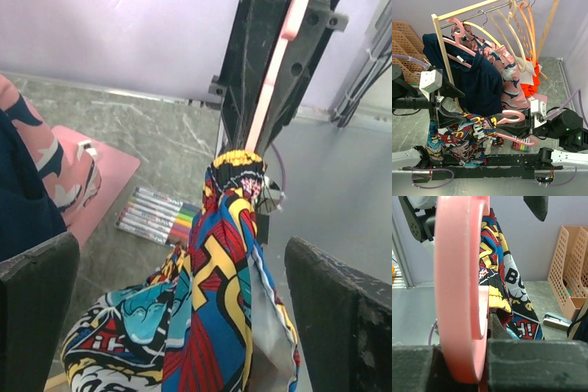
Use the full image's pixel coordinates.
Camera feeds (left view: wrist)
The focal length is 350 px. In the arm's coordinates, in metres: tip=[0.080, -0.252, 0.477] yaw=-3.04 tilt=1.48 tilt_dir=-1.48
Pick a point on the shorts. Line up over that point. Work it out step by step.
Shorts: at (229, 270)
Spot straight below the gripper: (161, 378)
Gap right in the image ≈ 0.025 m
Gap up in the image ≈ -0.005 m (measured in the arm's xy plane; from this camera angle, the point appears above the landing spot)
Image right, in the arm's axes = (cos(yaw), sin(yaw)) = (cos(-3.04), sin(-3.04)) = (-0.995, -0.101)
Image up, in the arm's axes = (-sin(yaw), cos(yaw)) = (0.101, -0.995)
Move = gap right × image right + gap up × image up = 0.025 × (-0.995, -0.101) + (-0.005) × (0.101, -0.995) = (-0.025, 0.002) m
New position = tip + move = (0.080, -0.252) + (-0.025, 0.002) = (0.055, -0.250) m
Distance to move = √((-0.025)² + 0.002²) = 0.025 m
Lined up to begin with (within 0.02 m)? 0.025 ≥ 0.02, so no
